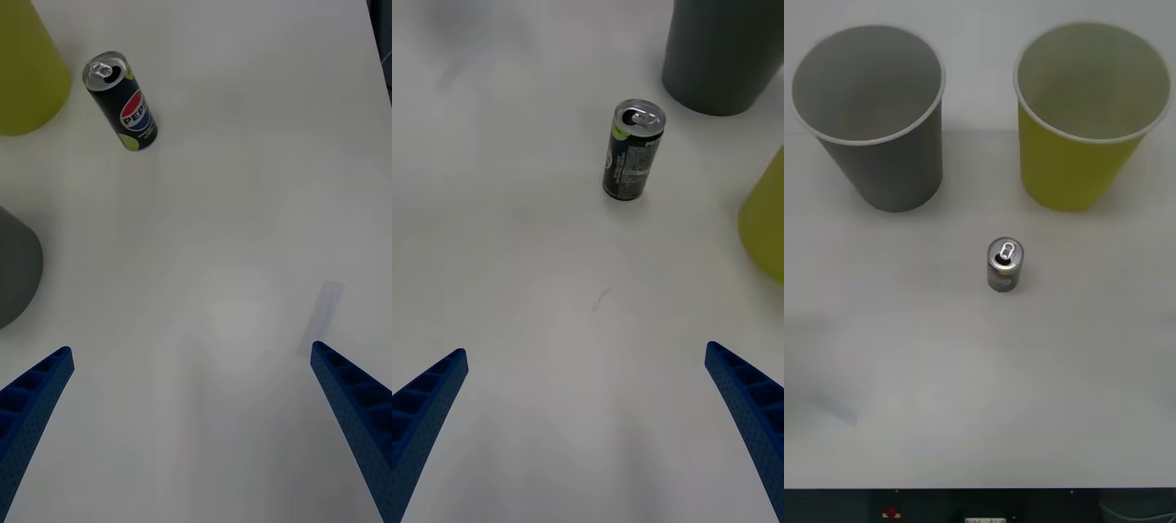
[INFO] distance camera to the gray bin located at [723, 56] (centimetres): 40.2
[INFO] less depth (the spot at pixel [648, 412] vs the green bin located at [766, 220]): spot at pixel [648, 412]
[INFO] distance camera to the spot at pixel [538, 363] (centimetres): 28.8
